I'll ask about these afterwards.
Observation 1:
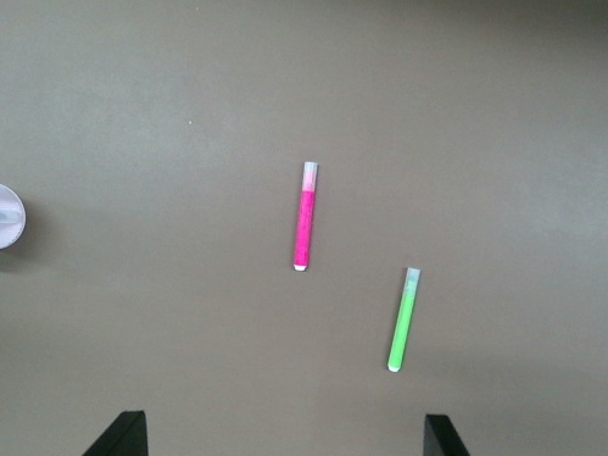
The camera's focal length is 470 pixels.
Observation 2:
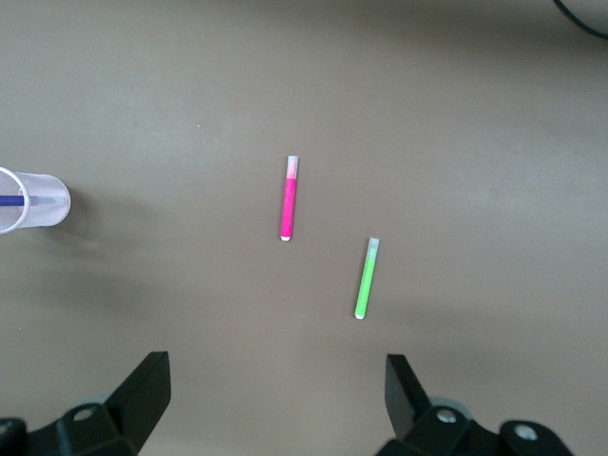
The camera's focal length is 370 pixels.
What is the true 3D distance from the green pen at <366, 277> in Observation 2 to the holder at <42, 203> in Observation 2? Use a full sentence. In the real scene, the green pen at <366, 277> in Observation 2 and the holder at <42, 203> in Observation 2 are separated by 485 millimeters, point to point.
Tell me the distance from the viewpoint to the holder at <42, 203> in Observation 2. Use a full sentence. The distance between the lens and the holder at <42, 203> in Observation 2 is 512 millimeters.
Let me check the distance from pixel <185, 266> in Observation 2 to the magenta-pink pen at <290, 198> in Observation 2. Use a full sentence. Measured in 3D, the distance from pixel <185, 266> in Observation 2 to the magenta-pink pen at <290, 198> in Observation 2 is 201 millimeters.
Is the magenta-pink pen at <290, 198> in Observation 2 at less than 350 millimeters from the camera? No.
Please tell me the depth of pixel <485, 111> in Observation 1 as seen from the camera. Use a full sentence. Looking through the camera, pixel <485, 111> in Observation 1 is about 581 millimeters away.
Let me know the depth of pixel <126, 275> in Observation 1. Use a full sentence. The picture puts pixel <126, 275> in Observation 1 at a depth of 597 millimeters.
